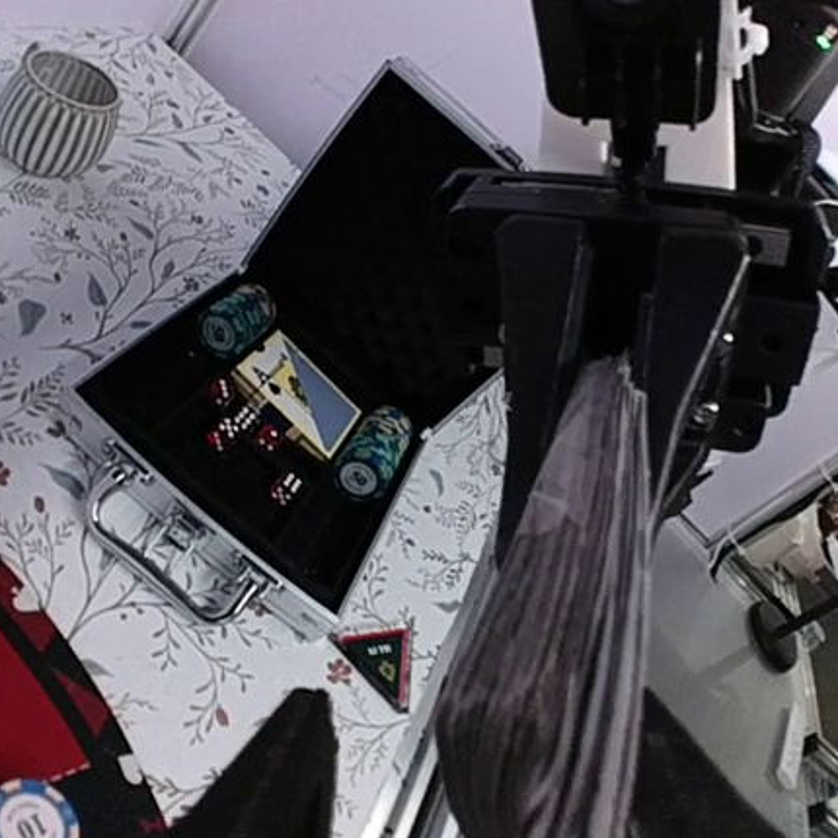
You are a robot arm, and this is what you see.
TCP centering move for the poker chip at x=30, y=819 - 6.7 inches left; 5.6 inches down
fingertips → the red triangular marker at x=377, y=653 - 12.8 inches
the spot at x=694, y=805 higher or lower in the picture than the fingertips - lower
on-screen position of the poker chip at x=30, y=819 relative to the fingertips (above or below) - below
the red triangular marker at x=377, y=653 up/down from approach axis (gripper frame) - 9.3 inches down
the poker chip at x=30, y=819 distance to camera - 7.0 inches
